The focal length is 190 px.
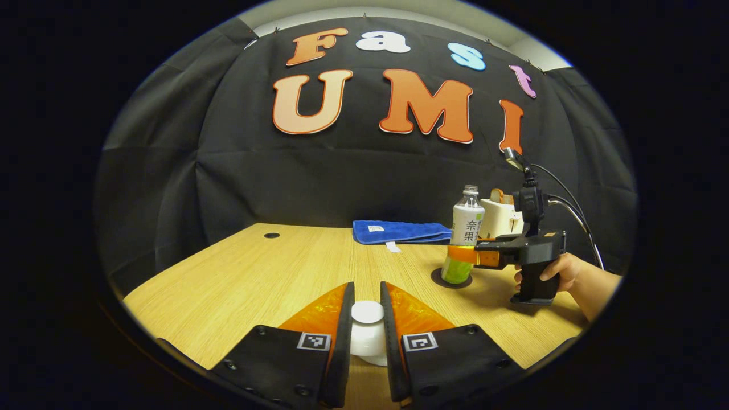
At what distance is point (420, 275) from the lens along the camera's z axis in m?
0.365

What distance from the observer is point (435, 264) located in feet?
1.362

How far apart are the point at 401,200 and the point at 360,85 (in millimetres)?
524

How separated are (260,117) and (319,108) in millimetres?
246

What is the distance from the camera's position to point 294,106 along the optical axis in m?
0.553

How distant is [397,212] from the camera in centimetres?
67.8

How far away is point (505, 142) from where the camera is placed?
0.526m

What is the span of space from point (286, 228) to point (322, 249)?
24.6 cm

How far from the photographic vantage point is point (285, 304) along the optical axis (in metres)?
0.239

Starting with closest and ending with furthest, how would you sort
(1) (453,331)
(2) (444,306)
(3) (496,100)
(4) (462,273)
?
(1) (453,331), (2) (444,306), (4) (462,273), (3) (496,100)

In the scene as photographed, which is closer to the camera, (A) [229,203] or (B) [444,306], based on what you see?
(B) [444,306]

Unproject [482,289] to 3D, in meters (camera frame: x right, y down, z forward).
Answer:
(0.236, 0.187, 0.276)

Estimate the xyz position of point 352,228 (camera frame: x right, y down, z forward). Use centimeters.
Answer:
(-4.6, 8.8, 67.3)

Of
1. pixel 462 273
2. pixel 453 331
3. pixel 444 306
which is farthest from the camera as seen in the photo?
pixel 462 273

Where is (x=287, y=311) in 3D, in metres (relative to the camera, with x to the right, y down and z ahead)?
(-0.122, 0.185, 0.223)

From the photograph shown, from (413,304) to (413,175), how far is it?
0.580m

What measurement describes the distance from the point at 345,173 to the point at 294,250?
1.149 ft

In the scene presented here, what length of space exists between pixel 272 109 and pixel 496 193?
35.38 inches

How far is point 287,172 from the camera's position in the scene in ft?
2.063

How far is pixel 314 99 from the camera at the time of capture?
54.9 cm

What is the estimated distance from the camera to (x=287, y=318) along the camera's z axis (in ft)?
0.681

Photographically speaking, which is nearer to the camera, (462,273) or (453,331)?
(453,331)
